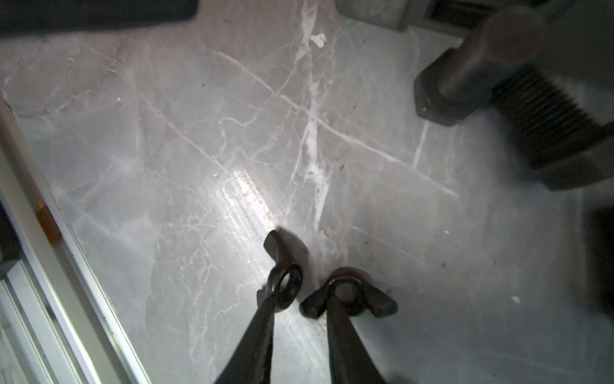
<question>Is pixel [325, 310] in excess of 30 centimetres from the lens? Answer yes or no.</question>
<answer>no</answer>
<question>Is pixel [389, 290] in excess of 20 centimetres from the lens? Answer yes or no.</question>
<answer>no</answer>
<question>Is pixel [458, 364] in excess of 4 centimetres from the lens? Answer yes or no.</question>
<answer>yes</answer>
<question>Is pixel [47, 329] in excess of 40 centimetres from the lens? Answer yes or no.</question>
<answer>no</answer>
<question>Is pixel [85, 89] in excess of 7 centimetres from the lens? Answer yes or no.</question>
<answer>yes</answer>
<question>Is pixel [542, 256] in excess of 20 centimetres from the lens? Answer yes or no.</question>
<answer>no</answer>
